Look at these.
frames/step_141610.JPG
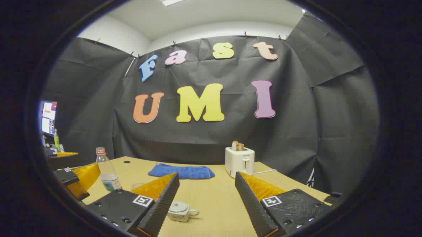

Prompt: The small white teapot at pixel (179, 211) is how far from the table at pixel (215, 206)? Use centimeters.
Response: 16.2 centimetres.

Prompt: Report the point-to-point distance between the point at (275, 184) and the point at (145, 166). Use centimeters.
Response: 79.3 centimetres.

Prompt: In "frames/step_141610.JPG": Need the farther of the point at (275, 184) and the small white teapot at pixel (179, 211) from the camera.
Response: The point at (275, 184).

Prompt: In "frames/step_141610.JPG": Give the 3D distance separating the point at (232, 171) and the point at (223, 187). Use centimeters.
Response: 11.4 centimetres.

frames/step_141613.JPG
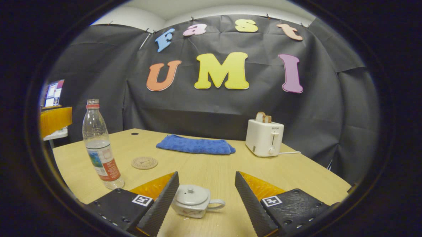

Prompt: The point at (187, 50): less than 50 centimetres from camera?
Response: No.

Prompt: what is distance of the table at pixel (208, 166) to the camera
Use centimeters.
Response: 35.0 centimetres.

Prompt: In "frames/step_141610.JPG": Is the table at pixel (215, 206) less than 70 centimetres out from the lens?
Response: Yes.

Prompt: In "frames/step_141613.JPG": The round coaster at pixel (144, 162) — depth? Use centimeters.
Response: 30.8 centimetres.

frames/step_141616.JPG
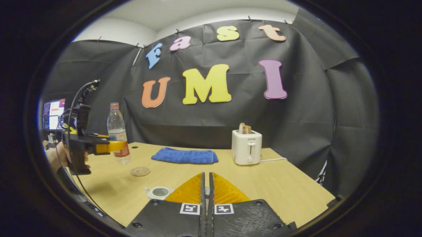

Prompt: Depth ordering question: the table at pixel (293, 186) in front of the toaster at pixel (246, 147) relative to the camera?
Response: Yes.

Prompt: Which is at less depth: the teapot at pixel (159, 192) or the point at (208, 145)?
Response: The teapot at pixel (159, 192).

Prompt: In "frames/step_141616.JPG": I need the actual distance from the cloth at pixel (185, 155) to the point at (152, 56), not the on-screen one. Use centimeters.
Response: 139.1 centimetres.

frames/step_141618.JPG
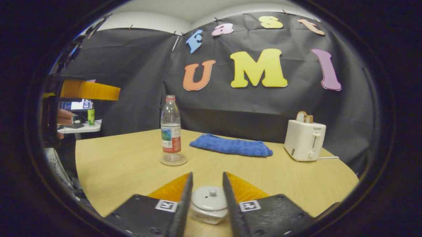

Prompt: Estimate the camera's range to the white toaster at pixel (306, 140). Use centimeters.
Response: 32.4 centimetres.

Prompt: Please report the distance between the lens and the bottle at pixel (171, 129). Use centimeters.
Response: 33.1 centimetres.

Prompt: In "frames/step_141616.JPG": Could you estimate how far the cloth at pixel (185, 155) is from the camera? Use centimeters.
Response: 58.8 centimetres.

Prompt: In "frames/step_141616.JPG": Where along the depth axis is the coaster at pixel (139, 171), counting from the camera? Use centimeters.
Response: 38.7 centimetres.

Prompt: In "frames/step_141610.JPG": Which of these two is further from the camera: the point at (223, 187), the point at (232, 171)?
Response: The point at (232, 171).

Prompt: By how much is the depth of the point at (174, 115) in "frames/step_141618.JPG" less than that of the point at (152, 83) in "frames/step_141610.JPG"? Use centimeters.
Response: 72.6 centimetres.

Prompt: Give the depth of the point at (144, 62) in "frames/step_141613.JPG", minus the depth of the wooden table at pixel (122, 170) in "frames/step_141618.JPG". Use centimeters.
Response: 83.8 centimetres.

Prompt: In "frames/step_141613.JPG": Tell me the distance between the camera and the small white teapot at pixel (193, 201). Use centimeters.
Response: 11.4 centimetres.

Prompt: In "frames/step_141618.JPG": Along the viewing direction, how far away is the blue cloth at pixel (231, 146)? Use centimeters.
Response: 46.4 centimetres.

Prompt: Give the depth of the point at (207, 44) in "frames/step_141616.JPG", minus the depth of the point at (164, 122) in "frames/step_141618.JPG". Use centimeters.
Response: 54.1 centimetres.

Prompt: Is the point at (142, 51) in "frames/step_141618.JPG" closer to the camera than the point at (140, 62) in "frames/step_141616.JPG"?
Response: Yes.

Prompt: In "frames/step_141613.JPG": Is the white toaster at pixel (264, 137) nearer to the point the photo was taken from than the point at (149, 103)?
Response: Yes.

